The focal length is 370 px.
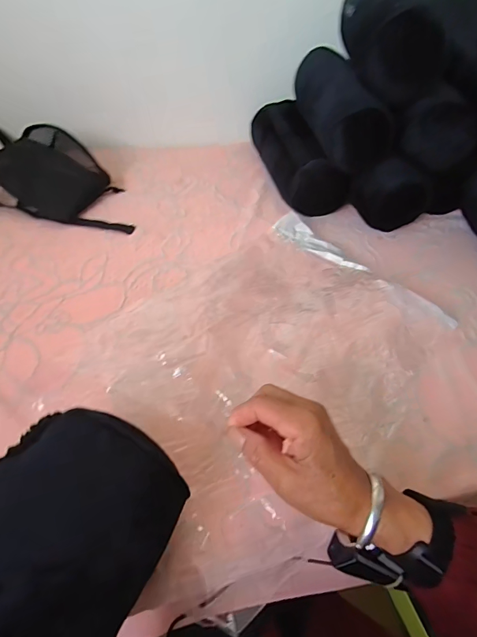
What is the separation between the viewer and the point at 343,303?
474mm

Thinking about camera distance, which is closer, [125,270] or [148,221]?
[125,270]

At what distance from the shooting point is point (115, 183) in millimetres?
714

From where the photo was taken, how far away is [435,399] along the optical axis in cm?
44.3

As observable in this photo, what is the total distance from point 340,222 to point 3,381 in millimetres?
575

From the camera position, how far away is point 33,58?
2.819 feet

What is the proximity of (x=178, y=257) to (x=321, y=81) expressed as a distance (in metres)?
0.40

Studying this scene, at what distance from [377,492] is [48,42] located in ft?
3.61

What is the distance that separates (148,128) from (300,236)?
2.201 ft

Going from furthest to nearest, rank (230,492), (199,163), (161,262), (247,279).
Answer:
(199,163), (161,262), (247,279), (230,492)

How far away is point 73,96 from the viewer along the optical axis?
36.61 inches

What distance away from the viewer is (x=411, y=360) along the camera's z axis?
448 mm

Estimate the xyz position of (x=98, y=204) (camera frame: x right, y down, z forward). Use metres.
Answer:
(-0.250, -0.204, 0.667)

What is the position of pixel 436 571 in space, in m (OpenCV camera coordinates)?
(0.137, 0.175, 0.258)

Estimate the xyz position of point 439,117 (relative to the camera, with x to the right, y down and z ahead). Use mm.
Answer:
(305, -304, 566)

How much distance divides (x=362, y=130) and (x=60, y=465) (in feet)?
1.93

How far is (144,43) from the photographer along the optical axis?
954 millimetres

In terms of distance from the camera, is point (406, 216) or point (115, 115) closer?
point (406, 216)

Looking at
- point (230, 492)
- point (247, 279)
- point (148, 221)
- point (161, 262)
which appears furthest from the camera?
point (148, 221)

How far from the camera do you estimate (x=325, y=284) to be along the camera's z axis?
51.8cm

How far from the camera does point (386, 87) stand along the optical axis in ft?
1.73

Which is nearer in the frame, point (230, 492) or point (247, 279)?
point (230, 492)

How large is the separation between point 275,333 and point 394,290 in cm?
19.0
